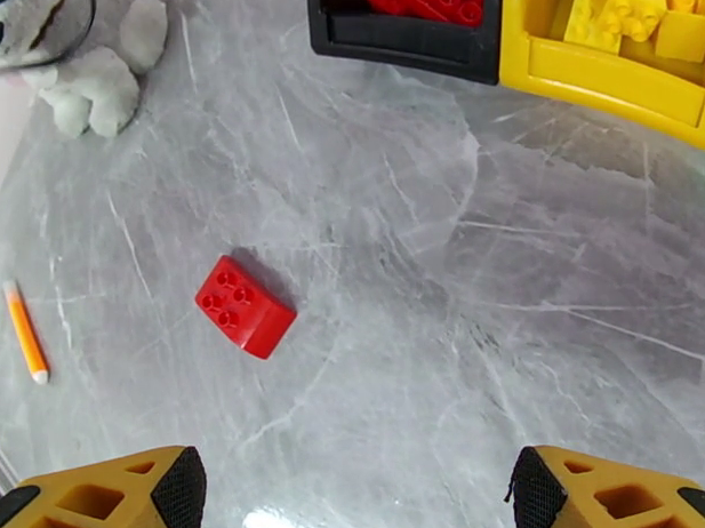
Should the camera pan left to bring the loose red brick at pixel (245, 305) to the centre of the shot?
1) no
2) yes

2) yes

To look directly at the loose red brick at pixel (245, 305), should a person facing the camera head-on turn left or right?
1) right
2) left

1) right

